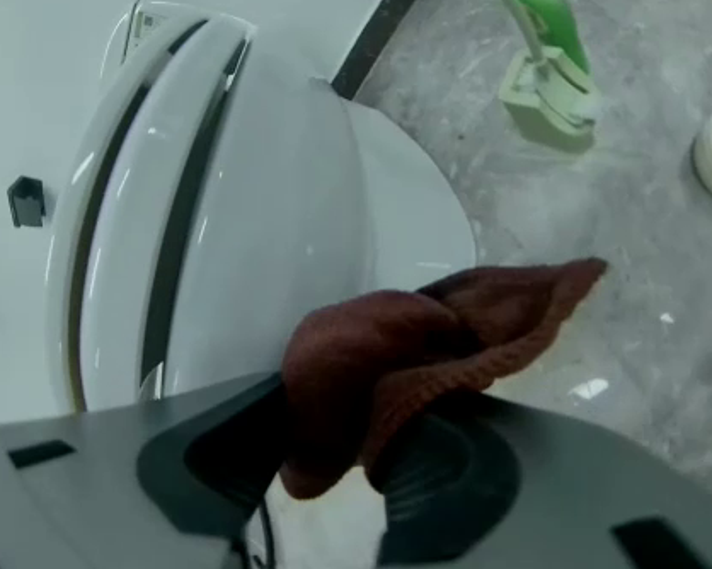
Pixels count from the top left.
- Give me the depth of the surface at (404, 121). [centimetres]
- About 56 cm
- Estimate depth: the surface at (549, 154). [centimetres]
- About 31 cm
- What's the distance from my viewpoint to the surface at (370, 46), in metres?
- About 0.62 m
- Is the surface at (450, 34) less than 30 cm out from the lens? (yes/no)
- No
